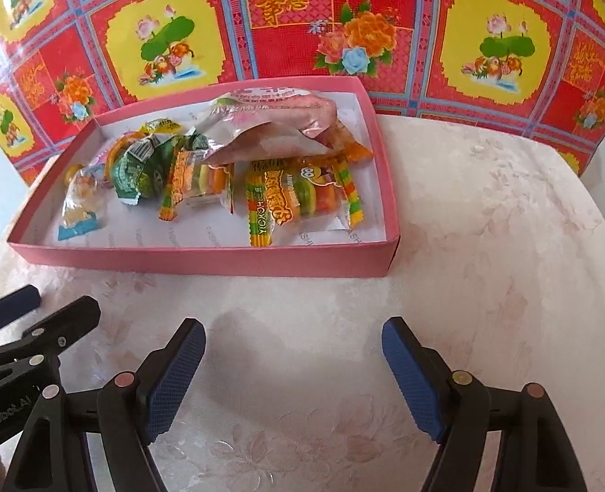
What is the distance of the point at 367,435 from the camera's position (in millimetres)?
95

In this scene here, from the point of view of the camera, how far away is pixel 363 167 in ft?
0.556

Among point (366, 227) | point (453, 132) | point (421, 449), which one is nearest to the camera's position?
point (421, 449)

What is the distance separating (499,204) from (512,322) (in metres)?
0.085

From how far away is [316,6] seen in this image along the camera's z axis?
0.506ft

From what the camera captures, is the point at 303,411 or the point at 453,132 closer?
the point at 303,411

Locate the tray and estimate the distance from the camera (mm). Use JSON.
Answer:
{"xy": [203, 260], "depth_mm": 123}

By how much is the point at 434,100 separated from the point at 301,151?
0.169m

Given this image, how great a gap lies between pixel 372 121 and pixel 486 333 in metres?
0.143

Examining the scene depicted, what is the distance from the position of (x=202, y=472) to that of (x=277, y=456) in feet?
0.114

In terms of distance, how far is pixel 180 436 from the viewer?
0.313 feet

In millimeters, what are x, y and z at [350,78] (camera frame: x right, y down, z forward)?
(41, -139, 202)

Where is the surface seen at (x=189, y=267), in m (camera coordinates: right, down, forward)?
(-0.057, 0.011, 0.132)

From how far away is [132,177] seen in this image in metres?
0.146

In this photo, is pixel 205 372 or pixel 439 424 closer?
pixel 439 424

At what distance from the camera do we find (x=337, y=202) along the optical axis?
0.139 metres

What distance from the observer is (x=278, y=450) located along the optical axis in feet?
0.306

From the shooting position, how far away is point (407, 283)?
5.31 inches
